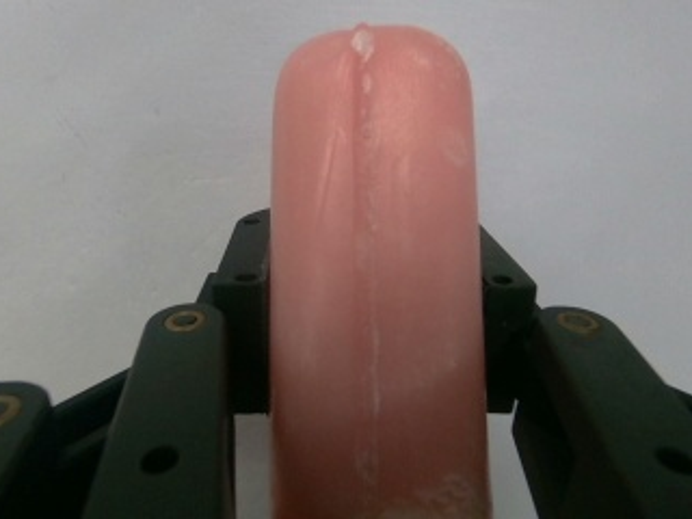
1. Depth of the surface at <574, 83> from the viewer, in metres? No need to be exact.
The camera is 0.13 metres from the surface at <574, 83>.
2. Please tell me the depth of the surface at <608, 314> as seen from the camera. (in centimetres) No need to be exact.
About 12 centimetres.
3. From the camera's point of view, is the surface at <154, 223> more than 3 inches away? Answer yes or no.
Yes
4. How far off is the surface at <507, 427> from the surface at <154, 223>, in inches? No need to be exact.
Looks like 4 inches.
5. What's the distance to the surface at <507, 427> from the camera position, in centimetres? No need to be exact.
Approximately 11 centimetres.
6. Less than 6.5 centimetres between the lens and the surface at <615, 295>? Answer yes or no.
No
